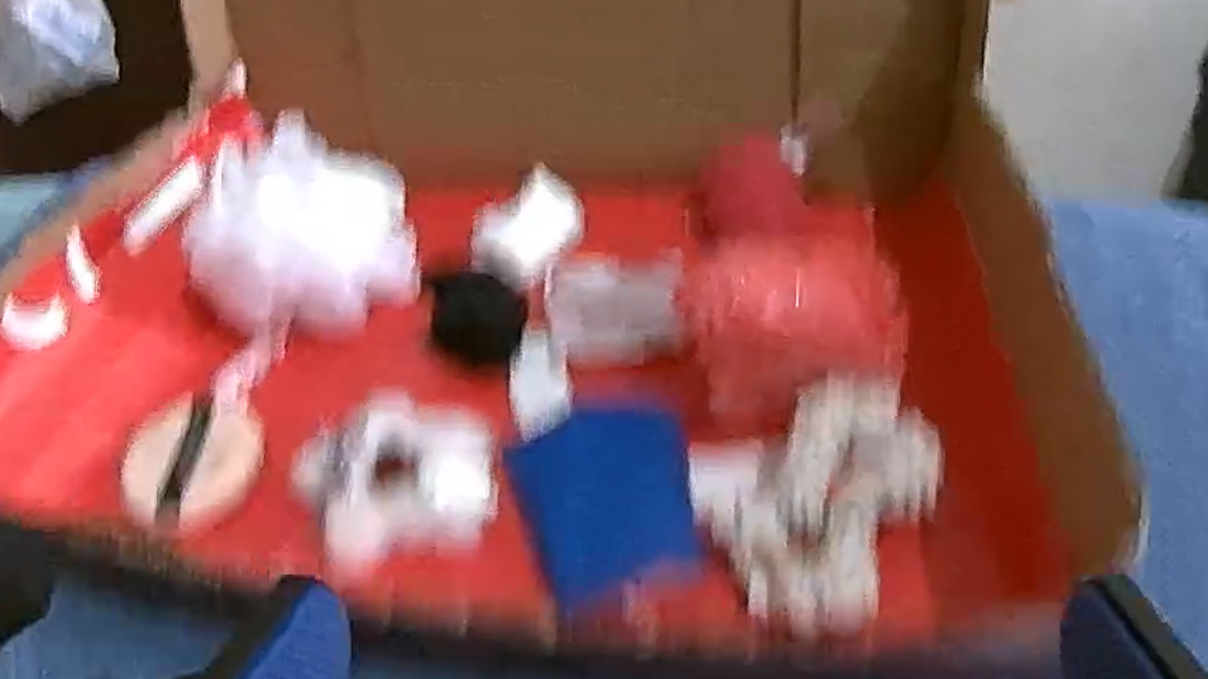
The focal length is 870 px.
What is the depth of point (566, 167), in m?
0.401
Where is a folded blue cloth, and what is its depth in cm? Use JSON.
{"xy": [608, 500], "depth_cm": 23.3}
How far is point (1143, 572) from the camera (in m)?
0.223
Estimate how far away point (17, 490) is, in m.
0.222
